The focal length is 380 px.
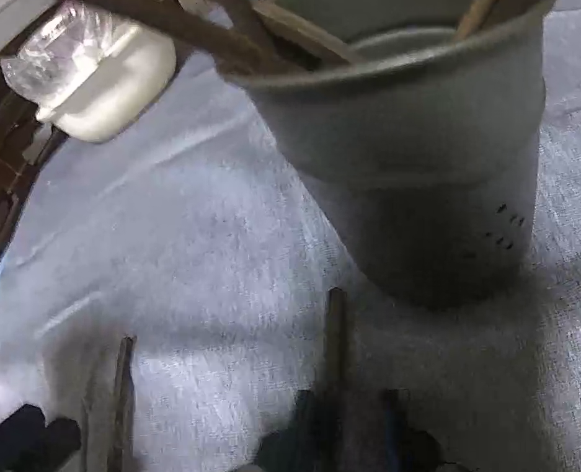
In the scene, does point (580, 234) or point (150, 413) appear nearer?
point (580, 234)

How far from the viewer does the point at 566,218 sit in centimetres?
12.2

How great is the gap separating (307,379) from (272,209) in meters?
0.091

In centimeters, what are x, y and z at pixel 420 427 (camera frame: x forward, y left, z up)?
(10.7, -4.1, -6.1)

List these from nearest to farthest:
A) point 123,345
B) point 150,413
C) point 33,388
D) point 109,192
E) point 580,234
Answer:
point 580,234 < point 150,413 < point 123,345 < point 33,388 < point 109,192

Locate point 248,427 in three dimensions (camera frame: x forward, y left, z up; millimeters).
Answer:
(135, 18, -74)

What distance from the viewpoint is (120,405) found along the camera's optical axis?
0.567 feet

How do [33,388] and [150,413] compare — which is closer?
[150,413]

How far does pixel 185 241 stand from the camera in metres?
0.215

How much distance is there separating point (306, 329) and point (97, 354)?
0.461ft

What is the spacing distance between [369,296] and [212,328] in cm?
7.5

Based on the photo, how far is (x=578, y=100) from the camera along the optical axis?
0.149m

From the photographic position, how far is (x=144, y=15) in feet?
0.174

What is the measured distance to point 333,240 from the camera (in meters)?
0.165

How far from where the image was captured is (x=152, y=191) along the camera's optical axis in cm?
26.6

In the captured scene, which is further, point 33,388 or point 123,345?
point 33,388

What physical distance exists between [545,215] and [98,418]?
0.242 meters

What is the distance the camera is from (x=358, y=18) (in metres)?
0.107

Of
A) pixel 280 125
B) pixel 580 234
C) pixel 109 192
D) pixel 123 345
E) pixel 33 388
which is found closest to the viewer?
pixel 280 125

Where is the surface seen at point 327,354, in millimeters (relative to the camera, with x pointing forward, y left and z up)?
(137, -13, -44)

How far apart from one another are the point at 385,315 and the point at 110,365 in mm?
156

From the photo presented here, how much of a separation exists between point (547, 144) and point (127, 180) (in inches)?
11.69

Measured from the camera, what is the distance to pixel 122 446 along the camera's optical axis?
159 millimetres
